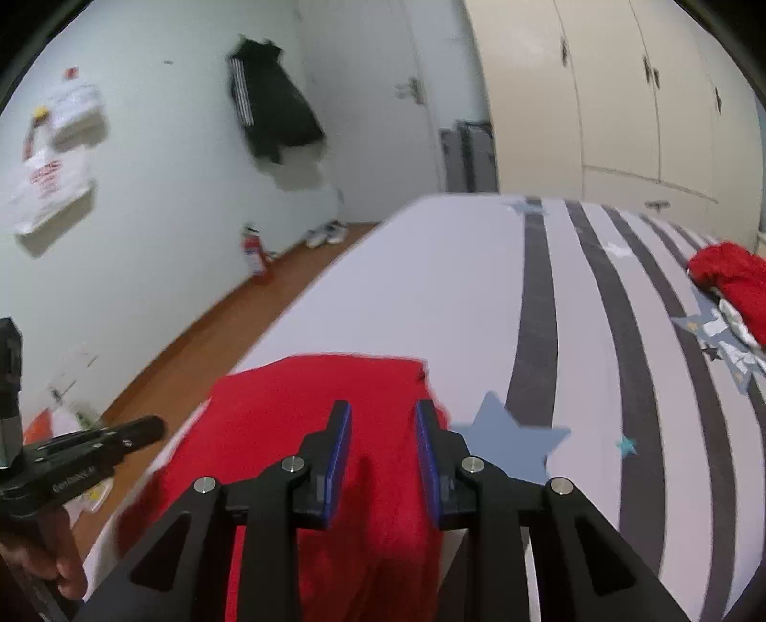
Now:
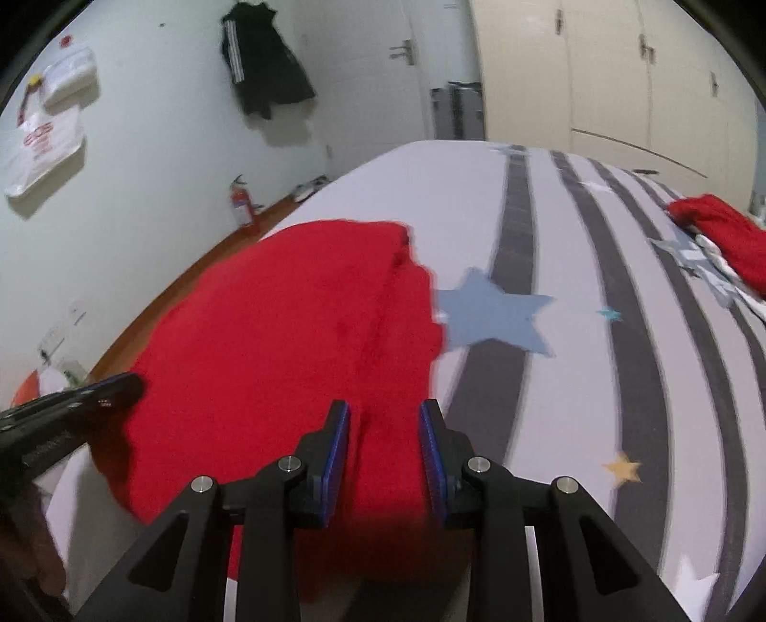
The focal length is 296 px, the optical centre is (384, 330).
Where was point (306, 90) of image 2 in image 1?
[315, 131]
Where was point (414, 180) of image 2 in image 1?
[428, 258]
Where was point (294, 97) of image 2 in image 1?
[303, 139]
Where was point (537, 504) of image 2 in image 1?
on the gripper
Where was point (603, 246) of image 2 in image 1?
[627, 346]
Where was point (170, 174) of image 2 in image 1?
[181, 220]
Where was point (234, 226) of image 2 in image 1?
[247, 273]
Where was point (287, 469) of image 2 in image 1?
on the gripper
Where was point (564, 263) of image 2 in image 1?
[585, 382]
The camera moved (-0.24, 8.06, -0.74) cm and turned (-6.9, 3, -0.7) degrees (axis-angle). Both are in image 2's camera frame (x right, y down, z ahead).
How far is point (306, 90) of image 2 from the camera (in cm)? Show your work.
Same point in image 1: (315, 131)
Lens distortion: too large to triangulate
Estimated depth ≈ 148.7 cm
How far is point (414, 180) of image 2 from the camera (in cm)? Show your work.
Same point in image 1: (428, 258)
Lens distortion: too large to triangulate
Estimated depth ≈ 42.8 cm
